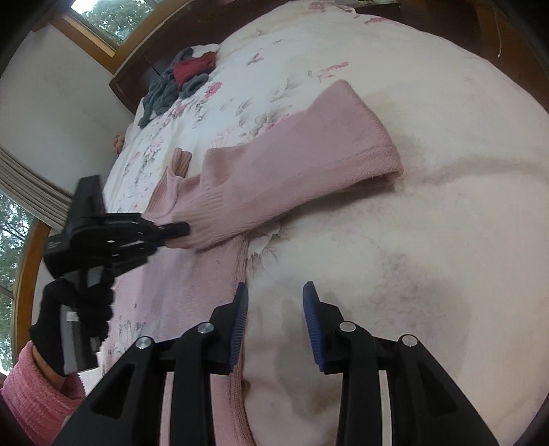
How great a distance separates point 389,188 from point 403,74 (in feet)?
0.67

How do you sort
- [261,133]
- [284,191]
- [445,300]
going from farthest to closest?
[261,133], [284,191], [445,300]

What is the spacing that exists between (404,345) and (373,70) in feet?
1.14

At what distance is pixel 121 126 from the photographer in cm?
146.8

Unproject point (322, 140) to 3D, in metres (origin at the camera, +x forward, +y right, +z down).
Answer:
(0.177, 0.044, -0.085)

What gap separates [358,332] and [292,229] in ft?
0.41

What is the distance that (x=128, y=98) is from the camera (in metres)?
1.23

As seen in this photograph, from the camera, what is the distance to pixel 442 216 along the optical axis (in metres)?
0.12

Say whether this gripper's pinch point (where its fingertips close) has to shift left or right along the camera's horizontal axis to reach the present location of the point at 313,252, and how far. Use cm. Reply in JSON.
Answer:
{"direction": "right", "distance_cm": 3.1}

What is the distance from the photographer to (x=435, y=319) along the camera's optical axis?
9.8 cm

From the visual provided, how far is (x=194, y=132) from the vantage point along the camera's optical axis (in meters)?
0.51

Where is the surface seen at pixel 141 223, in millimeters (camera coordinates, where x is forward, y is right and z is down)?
(189, -140, -10)

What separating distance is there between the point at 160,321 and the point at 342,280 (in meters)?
0.25

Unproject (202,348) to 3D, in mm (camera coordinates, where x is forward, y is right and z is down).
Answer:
(66, -27, 43)

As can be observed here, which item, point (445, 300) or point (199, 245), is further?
point (199, 245)

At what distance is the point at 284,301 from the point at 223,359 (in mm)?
104

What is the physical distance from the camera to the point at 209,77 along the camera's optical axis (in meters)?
0.72

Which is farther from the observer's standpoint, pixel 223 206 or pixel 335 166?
pixel 223 206

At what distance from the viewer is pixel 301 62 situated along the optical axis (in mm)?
338

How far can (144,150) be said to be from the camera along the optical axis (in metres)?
0.75

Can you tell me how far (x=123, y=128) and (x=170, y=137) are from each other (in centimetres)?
158.4

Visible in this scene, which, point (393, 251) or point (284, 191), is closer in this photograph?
point (393, 251)

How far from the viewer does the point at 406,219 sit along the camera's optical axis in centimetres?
13.6

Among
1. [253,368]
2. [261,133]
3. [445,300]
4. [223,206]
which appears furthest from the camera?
[261,133]

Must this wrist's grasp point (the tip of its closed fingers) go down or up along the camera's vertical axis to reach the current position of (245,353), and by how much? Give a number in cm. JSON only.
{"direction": "down", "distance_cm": 7.0}

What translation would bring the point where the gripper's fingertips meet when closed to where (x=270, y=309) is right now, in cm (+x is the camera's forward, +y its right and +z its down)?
(4.0, -0.5, 2.8)

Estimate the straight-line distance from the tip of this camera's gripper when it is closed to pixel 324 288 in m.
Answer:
0.04
